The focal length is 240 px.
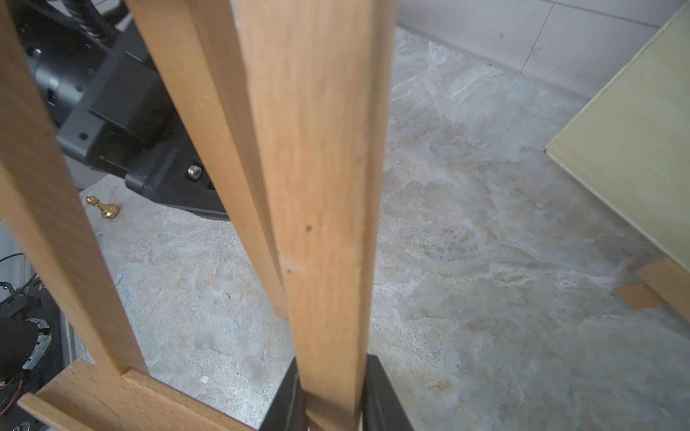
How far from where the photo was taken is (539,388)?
0.21 m

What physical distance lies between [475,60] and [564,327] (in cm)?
41.3

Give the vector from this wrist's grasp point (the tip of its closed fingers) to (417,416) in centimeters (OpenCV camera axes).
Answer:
(7.3, 10.7, 12.1)

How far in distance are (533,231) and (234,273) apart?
362 millimetres

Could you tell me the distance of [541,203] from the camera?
284 mm

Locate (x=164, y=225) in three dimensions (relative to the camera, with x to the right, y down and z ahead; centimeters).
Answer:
(-26.8, -0.2, 38.0)

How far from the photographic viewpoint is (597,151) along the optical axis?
0.717 feet

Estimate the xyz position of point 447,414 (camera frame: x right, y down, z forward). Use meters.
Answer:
(0.099, 0.154, 0.213)

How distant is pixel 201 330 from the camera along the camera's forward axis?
0.29m

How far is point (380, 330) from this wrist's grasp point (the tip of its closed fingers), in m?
0.17

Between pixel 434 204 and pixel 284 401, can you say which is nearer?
pixel 284 401

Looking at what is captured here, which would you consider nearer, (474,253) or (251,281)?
(474,253)

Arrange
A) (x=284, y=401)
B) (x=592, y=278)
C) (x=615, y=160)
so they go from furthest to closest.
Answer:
(x=592, y=278)
(x=615, y=160)
(x=284, y=401)

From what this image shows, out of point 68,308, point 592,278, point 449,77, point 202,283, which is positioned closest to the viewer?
point 68,308

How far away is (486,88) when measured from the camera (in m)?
0.39

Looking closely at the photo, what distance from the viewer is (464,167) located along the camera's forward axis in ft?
1.07

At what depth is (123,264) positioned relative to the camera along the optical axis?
0.36 metres

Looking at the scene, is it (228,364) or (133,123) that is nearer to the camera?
(133,123)

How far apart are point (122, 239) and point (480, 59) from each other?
66.6 centimetres

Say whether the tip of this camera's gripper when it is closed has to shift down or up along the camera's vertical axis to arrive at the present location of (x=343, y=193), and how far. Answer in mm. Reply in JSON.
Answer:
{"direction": "up", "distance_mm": 56}

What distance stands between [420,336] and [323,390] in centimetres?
20.4

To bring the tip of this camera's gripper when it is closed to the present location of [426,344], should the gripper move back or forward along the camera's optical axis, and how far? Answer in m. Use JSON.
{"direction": "forward", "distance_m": 0.145}

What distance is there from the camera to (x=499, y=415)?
0.21m

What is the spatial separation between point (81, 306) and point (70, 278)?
0.02 meters

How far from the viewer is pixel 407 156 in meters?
0.35

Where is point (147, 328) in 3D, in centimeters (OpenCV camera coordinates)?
(-23.7, 11.9, 30.5)

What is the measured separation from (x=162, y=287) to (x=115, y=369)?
0.23 m
